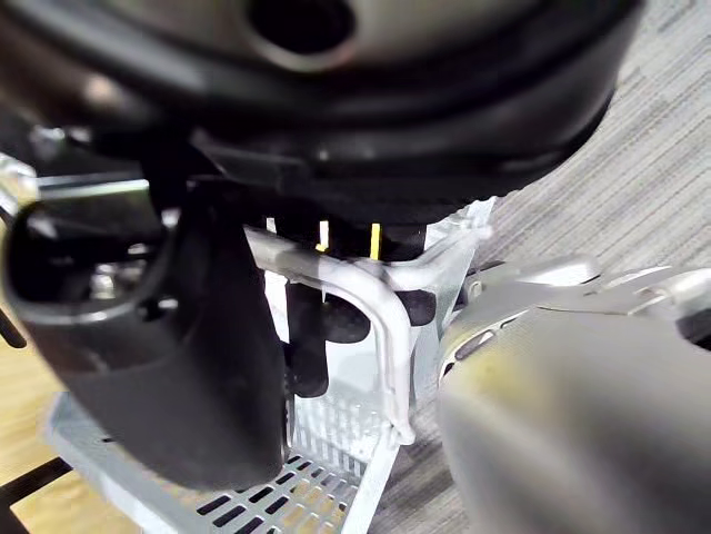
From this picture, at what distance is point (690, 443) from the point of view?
0.09 metres

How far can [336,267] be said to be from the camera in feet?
0.23

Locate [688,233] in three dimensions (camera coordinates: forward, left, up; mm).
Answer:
(567, -560, 65)

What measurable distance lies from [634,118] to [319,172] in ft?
2.42

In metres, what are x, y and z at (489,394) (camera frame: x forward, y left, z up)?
(0.130, -0.049, -0.048)

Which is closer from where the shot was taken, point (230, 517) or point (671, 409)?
point (671, 409)

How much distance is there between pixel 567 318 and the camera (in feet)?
0.45

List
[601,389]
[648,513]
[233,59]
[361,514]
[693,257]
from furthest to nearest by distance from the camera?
[693,257]
[361,514]
[601,389]
[648,513]
[233,59]

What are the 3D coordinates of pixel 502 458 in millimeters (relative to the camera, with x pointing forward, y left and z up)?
(111, -47, -62)

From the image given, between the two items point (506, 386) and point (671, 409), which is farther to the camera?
point (506, 386)

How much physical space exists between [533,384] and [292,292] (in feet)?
0.31

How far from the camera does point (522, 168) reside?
58 millimetres

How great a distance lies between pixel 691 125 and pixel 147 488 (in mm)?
865

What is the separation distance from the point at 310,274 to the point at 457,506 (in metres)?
0.79

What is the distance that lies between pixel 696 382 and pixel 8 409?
41.6 centimetres

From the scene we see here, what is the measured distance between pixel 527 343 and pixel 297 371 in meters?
0.10

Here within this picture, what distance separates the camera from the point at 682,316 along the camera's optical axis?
13.1 cm

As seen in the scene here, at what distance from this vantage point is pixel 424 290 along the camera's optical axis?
9.6 cm

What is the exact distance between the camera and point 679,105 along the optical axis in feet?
1.81

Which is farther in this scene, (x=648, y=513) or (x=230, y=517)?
(x=230, y=517)

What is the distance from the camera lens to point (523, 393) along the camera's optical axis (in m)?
0.12

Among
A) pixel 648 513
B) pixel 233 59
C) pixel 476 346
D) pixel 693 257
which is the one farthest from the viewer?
pixel 693 257

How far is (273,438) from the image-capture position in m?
0.07
